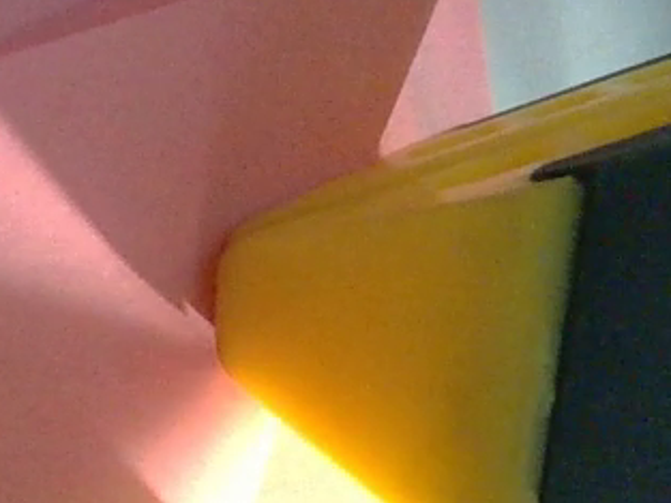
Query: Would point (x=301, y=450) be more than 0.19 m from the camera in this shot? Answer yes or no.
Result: no
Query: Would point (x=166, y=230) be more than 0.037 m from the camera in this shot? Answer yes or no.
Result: yes
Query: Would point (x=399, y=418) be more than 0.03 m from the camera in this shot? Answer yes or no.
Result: yes
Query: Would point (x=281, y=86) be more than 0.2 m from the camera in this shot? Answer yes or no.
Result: no
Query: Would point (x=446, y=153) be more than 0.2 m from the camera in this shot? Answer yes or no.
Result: no
